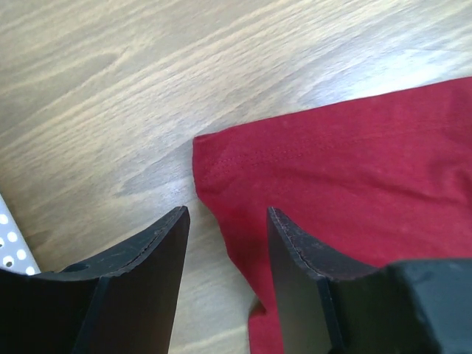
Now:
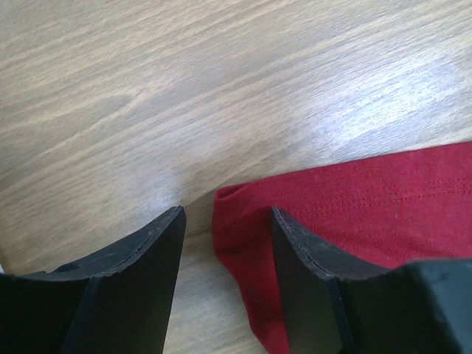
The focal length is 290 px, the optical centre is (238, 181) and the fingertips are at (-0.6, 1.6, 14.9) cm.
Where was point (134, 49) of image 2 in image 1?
[117, 11]
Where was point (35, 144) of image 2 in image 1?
[34, 102]
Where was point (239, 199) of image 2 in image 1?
[216, 143]
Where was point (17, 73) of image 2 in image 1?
[14, 37]
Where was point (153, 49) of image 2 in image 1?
[134, 10]
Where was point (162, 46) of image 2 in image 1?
[142, 7]
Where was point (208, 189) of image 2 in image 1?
[189, 136]
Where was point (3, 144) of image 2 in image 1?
[5, 103]
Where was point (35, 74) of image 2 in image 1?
[30, 37]
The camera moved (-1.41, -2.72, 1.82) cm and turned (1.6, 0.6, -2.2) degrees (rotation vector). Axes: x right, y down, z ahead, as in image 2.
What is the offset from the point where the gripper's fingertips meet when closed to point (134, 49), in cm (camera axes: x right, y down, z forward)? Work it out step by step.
Same point in image 1: (117, 11)
Lens distortion: small
Corrected for the turn = (117, 11) rotated by (-1.6, -0.6, 2.2) degrees = (122, 17)
Shift in y = 17 - 49 = -32 px
Pixels from centre = 17 - 181 = -164 px
Depth = (focal length * move down - pixels from centre * move ahead) / shift = (290 * (-2.72) - (-164) * 1.82) / (-32) = (-788.8 - (-298.48)) / (-32) = -490.32 / (-32) = 15.3 cm
Right of the camera = (x - centre x) * depth / focal length = (134 - 238) * 15.3 / 290 = -5.5 cm
Down from the camera = (y - centre y) * depth / focal length = (49 - 181) * 15.3 / 290 = -7.0 cm
Offset = (right, down, depth) - fingertips = (-5.5, -7.0, 15.3) - (-0.6, 1.6, 14.9) = (-4.9, -8.6, 0.4) cm
Between the fingers? no
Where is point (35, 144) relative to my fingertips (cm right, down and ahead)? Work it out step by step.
Same point in image 1: (34, 102)
Lens distortion: small
Corrected for the turn = (34, 102) rotated by (-1.6, -0.6, 2.2) degrees = (34, 102)
Shift in y = 102 - 144 = -42 px
Pixels from centre = 102 - 181 = -79 px
Depth = (focal length * move down - pixels from centre * move ahead) / shift = (290 * (-2.72) - (-79) * 1.82) / (-42) = (-788.8 - (-143.78)) / (-42) = -645.02 / (-42) = 15.4 cm
Right of the camera = (x - centre x) * depth / focal length = (35 - 238) * 15.4 / 290 = -10.8 cm
Down from the camera = (y - centre y) * depth / focal length = (144 - 181) * 15.4 / 290 = -2.0 cm
Offset = (right, down, depth) - fingertips = (-10.8, -2.0, 15.4) - (-0.6, 1.6, 14.9) = (-10.2, -3.6, 0.5) cm
Between the fingers? no
